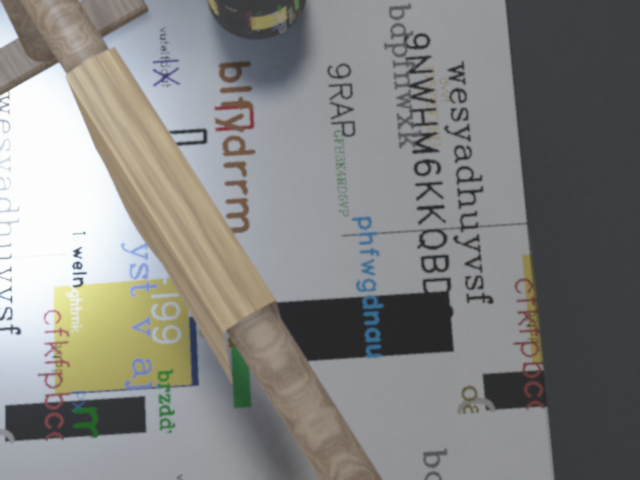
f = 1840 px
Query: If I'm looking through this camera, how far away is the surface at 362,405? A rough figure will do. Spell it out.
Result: One hundred twenty-six centimetres.
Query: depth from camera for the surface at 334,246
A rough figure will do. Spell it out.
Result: One hundred thirty centimetres.
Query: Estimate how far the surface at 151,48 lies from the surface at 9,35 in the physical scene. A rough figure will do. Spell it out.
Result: Eleven centimetres.
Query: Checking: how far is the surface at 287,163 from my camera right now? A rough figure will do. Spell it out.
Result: One hundred thirty-two centimetres.
